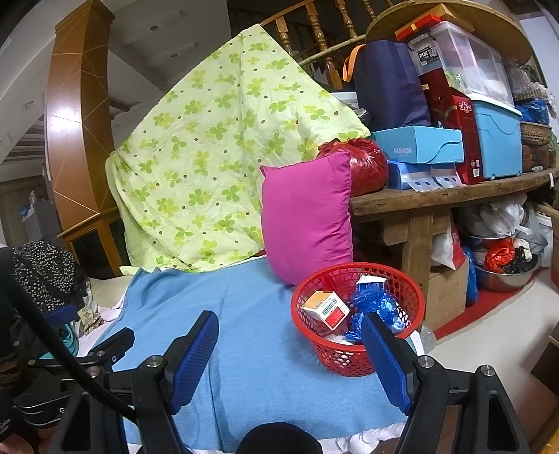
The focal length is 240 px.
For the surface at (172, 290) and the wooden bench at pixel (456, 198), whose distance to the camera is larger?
The surface at (172, 290).
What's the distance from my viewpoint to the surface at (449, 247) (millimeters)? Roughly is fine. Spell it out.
Seven hundred ten millimetres.
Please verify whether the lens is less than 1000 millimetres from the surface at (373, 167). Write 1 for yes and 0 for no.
1
